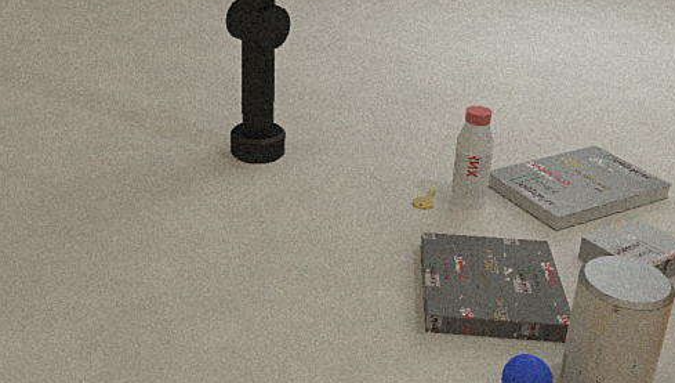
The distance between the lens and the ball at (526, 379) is sixty-seven centimetres.
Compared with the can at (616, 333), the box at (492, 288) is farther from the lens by fifteen centimetres.
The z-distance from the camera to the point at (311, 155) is one hundred ten centimetres.
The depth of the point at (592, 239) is eighty-eight centimetres.
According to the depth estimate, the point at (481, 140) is ninety-four centimetres from the camera.
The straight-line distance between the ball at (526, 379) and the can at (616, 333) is eight centimetres.
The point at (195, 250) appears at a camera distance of eighty-eight centimetres.
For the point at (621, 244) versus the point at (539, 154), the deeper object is the point at (539, 154).
